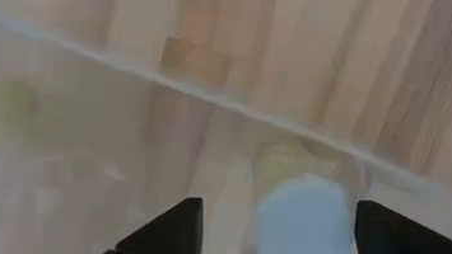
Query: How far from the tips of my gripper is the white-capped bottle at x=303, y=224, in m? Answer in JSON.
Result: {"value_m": 0.006}
